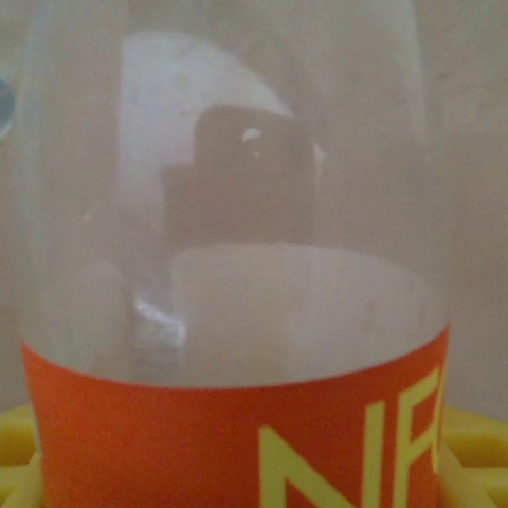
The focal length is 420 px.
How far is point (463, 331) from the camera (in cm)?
15.1
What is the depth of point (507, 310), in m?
0.141
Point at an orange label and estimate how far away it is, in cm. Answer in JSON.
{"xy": [191, 445], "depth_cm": 4.5}
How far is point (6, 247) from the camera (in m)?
0.158
